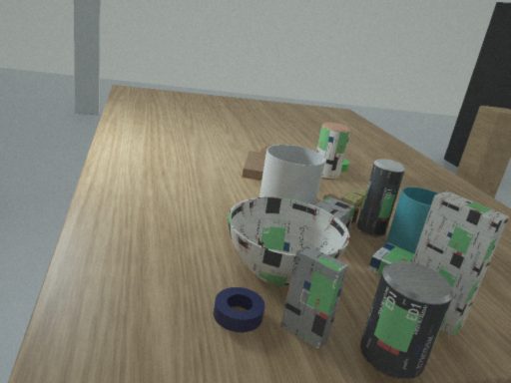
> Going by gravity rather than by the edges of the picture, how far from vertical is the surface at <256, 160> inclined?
90°
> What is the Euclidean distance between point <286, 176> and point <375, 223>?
7.2 in
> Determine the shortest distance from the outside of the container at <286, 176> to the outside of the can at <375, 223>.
3.2 in
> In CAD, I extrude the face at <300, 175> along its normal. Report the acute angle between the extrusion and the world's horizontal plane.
1°
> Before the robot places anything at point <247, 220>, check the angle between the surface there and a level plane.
64°
